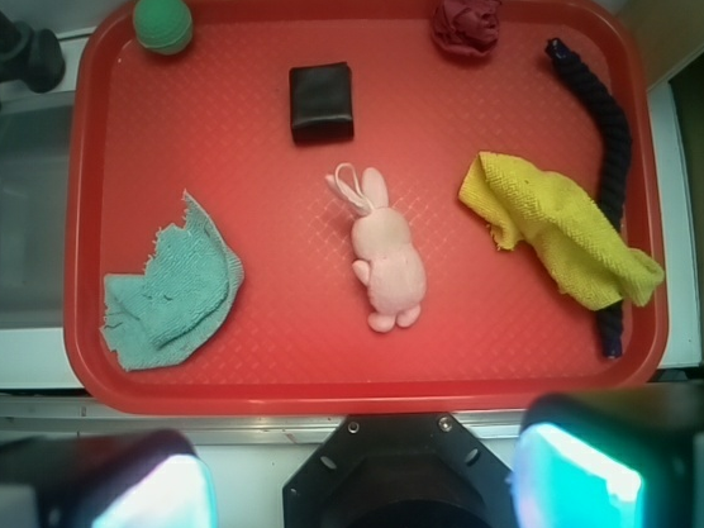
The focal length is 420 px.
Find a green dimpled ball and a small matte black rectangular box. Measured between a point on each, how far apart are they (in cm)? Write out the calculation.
Green dimpled ball: pixel (165, 23), depth ≈ 27.0 cm
Small matte black rectangular box: pixel (322, 101), depth ≈ 27.0 cm
Difference in the image plane ≈ 12.5 cm
Depth difference = 27.0 - 27.0 = 0.0 cm
Total distance = √(difference in the image plane² + depth difference²) = √(12.5² + 0.0²) = 12.5 cm
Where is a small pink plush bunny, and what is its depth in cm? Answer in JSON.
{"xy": [386, 257], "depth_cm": 24.9}
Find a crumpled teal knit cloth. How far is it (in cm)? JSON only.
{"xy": [167, 289], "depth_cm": 27.0}
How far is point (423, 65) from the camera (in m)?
0.29
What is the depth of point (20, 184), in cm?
29.4
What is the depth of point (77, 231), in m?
0.27
